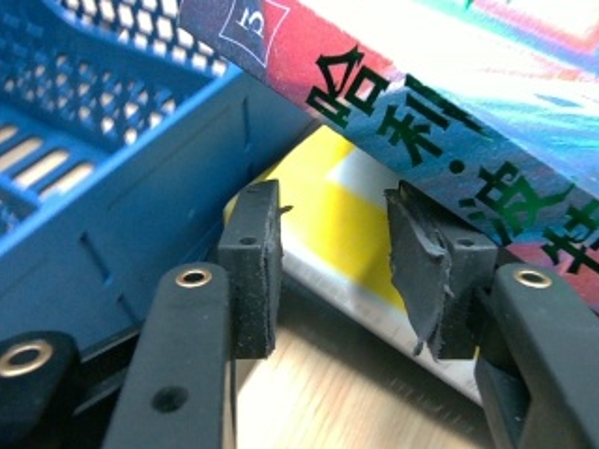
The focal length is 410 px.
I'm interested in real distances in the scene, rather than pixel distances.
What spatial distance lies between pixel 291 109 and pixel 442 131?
0.458ft

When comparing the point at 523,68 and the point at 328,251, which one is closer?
the point at 523,68

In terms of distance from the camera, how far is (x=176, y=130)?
136mm

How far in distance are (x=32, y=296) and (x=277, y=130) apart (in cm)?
12.9

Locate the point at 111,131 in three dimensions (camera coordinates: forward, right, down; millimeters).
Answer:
(237, -109, -54)

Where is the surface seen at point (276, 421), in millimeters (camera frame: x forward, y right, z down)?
(163, -9, 79)

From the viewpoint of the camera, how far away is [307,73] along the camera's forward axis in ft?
0.274

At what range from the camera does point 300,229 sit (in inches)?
6.29

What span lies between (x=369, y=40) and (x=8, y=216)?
0.137 m

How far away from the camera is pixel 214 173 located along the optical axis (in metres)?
0.168

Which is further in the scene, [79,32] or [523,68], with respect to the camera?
[79,32]

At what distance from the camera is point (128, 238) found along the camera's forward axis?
0.137 metres

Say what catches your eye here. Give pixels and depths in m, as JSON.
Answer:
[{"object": "yellow back cover", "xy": [336, 225], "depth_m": 0.162}]

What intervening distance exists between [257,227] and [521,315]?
0.052 metres

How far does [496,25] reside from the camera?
0.300ft

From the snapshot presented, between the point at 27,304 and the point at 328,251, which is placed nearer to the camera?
the point at 27,304

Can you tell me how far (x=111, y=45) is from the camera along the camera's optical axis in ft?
0.606

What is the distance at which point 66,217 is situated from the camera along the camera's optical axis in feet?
0.365
